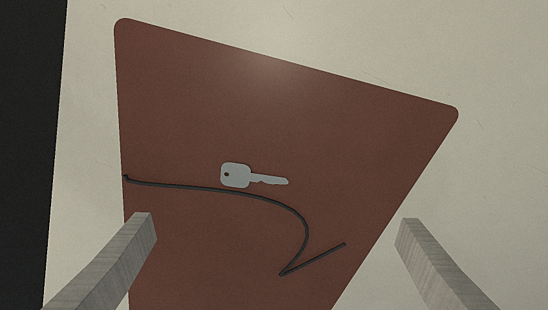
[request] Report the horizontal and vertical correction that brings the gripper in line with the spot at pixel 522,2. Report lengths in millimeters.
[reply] 140 mm to the right, then 84 mm up
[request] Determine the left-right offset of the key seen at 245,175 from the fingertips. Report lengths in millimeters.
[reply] 26 mm to the left
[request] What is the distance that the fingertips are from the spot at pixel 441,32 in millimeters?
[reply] About 155 mm
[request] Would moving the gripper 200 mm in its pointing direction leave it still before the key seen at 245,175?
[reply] No
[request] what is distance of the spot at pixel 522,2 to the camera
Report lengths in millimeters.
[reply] About 150 mm
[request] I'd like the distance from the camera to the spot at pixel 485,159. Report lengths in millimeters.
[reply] About 204 mm
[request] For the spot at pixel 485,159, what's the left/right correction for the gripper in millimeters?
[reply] 162 mm to the right
